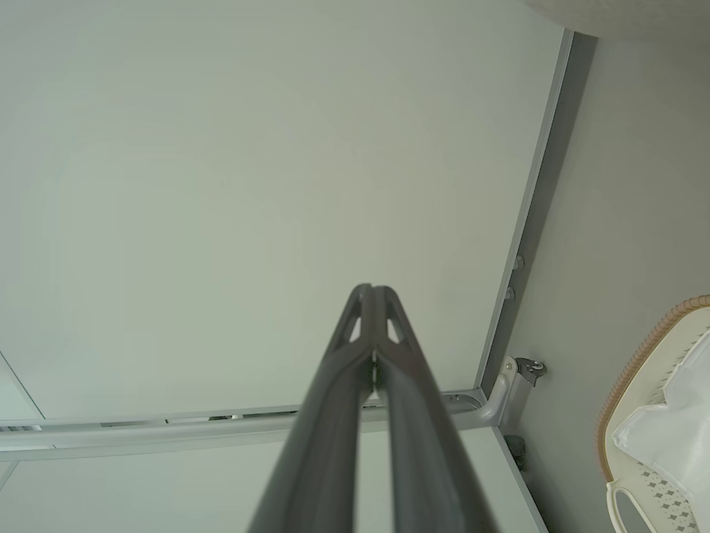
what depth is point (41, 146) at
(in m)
0.609 m.
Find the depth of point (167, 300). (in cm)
79.1 cm.
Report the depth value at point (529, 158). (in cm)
69.4 cm.
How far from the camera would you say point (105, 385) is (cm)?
90.4 cm.
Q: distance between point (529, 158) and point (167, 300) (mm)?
802 mm.
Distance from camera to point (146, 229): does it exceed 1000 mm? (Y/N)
N.
